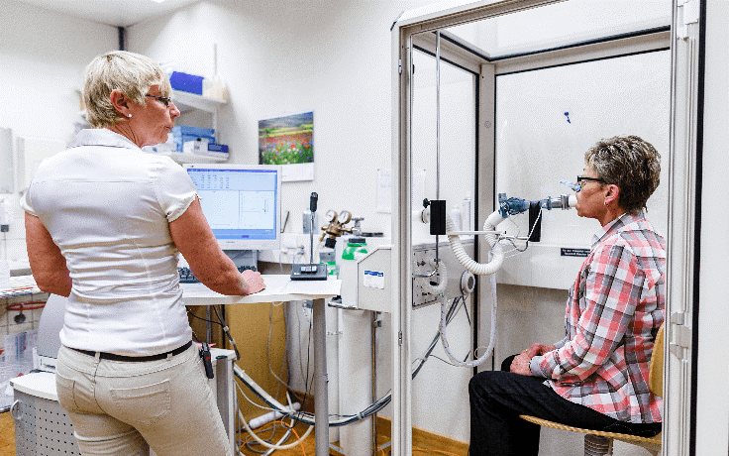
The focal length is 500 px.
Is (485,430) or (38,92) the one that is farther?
(38,92)

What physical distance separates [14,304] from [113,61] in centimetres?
278

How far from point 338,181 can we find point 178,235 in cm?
164

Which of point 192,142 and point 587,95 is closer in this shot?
point 587,95

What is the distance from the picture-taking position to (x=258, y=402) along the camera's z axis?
102 inches

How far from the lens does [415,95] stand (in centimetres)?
173

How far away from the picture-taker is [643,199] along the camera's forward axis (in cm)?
152

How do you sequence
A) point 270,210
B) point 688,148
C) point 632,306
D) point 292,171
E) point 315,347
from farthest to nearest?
point 292,171, point 270,210, point 315,347, point 632,306, point 688,148

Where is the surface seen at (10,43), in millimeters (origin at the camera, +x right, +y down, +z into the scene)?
(-2394, -1249, 3354)

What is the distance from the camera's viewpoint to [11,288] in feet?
7.62

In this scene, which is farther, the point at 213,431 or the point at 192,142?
the point at 192,142

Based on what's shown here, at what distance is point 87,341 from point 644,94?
6.19 ft

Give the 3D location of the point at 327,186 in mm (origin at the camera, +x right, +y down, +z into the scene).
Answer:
(-202, -224, 2701)

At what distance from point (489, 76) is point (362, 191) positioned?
838 mm

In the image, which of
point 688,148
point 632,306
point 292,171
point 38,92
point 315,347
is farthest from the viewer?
point 38,92

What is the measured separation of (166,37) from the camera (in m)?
3.53

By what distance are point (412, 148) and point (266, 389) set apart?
172cm

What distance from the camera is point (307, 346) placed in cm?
272

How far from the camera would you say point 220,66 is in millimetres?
3184

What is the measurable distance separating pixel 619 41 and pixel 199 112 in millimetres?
2555

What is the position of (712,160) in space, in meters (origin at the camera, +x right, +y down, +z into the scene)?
(0.69, -0.13, 0.99)

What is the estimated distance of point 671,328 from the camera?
41.9 inches

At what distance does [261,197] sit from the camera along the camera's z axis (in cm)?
220
